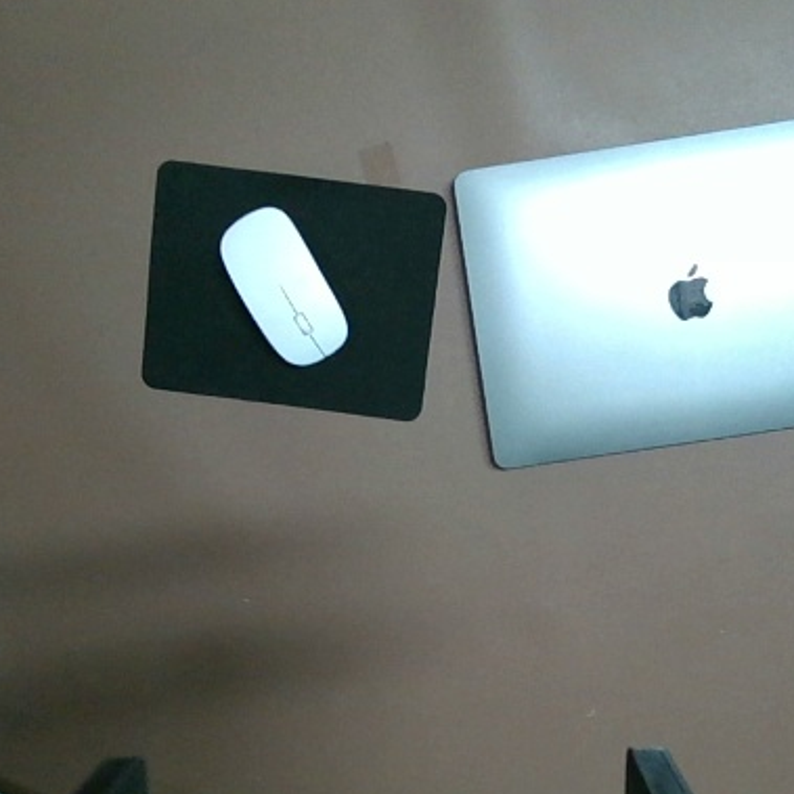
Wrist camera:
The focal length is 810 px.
(1) Range to the laptop? Give it in centimeters.
Solution: 57.1 centimeters
(2) Would you mind estimating how wide the white mouse is? Give it in centimeters.
Solution: 5.8 centimeters
(3) From end to end, how long is the white mouse? Give it in centimeters.
Solution: 11.3 centimeters
(4) What distance separates the brown table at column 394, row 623 from the white mouse at column 283, row 288? Give it in centimeters.
Solution: 26.0 centimeters
